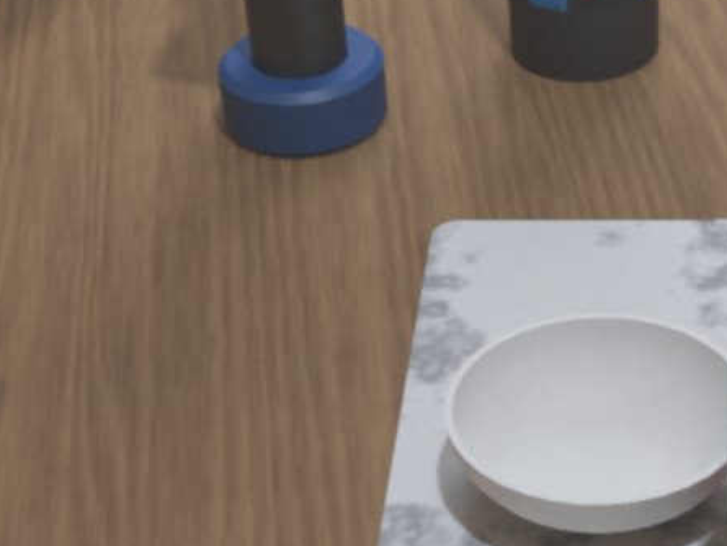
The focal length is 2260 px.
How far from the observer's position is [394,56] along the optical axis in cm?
115.9

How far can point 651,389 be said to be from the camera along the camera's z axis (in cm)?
88.9

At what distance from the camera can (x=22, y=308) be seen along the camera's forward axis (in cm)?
99.7

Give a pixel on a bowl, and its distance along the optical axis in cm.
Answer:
(595, 420), 88.9 cm

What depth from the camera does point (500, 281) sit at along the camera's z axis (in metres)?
0.981

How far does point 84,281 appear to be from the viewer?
101.0 cm

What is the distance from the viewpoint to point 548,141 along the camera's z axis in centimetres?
107.7

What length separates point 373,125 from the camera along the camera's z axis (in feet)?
3.573
